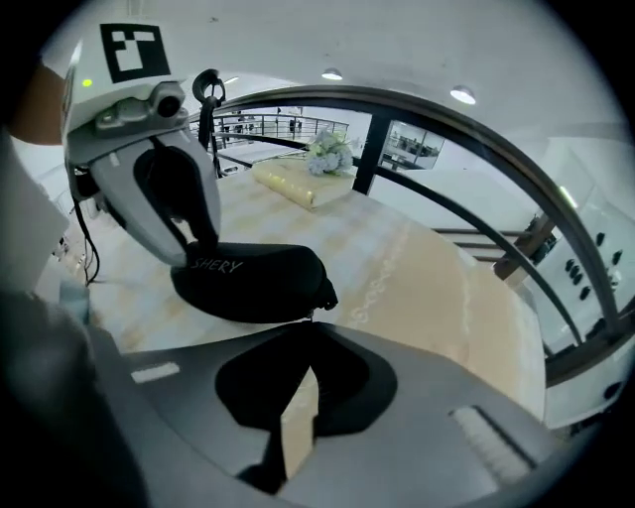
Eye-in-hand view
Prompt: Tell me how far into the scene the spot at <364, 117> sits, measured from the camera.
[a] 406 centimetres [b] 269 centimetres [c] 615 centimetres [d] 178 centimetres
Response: [a]

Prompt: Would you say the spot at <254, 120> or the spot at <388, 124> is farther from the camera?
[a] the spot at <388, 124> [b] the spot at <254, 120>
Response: [b]

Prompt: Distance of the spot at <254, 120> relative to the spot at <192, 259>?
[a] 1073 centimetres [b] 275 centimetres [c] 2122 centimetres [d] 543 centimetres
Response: [d]

